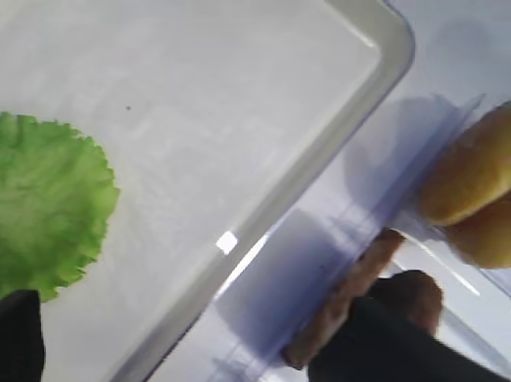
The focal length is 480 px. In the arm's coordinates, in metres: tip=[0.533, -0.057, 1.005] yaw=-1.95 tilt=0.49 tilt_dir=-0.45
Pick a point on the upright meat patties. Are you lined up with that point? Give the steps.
Upright meat patties: at (342, 292)
Where the gripper would land: (184, 290)
Offset right in the image ≈ 0.076 m
Offset up in the image ≈ 0.002 m
Image right, in the arm's axes = (cos(yaw), sin(yaw)) = (cos(-1.95), sin(-1.95)) = (-0.370, -0.929)
Image up, in the arm's axes = (-sin(yaw), cos(yaw)) = (0.929, -0.370)
Move = offset right × image right + offset up × image up = 0.076 × (-0.370, -0.929) + 0.002 × (0.929, -0.370) = (-0.026, -0.071) m
Target = tip + move = (0.533, -0.057) + (-0.026, -0.071) = (0.507, -0.128) m
Length of the move = √((-0.026)² + (-0.071)²) = 0.076 m
Lined up (within 0.02 m)? 0.076 ≥ 0.02, so no
